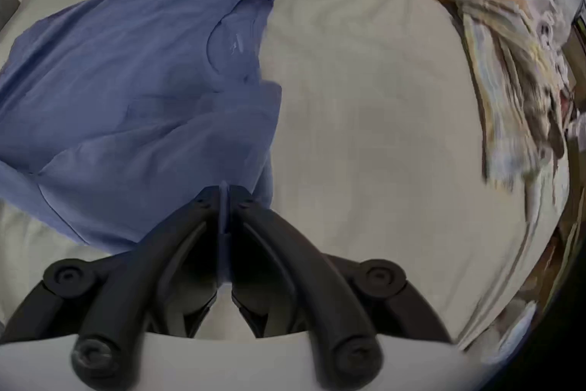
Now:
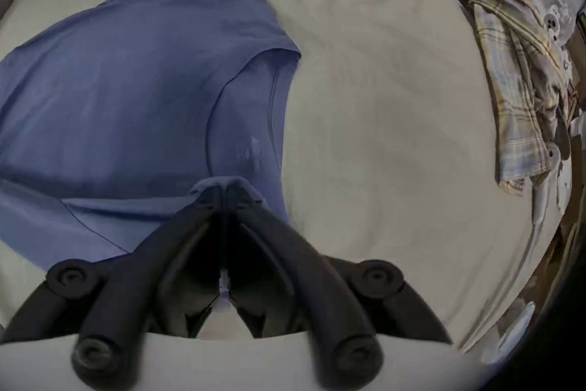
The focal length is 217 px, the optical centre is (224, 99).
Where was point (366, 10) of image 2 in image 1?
[356, 24]
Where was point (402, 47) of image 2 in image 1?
[390, 58]
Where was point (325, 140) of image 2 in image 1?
[314, 145]
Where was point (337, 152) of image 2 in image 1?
[325, 156]
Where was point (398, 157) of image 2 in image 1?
[384, 161]
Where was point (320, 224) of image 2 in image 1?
[309, 222]
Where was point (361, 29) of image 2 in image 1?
[351, 42]
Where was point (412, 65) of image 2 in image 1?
[400, 75]
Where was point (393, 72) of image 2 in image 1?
[380, 82]
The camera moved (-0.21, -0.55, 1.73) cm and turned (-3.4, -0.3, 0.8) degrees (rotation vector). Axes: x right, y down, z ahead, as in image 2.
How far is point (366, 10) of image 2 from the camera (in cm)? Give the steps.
In image 1: (356, 24)
Lens distortion: too large to triangulate
Depth ≈ 22.5 cm
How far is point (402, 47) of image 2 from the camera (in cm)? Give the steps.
In image 1: (390, 58)
Lens distortion: too large to triangulate
Depth ≈ 19.4 cm
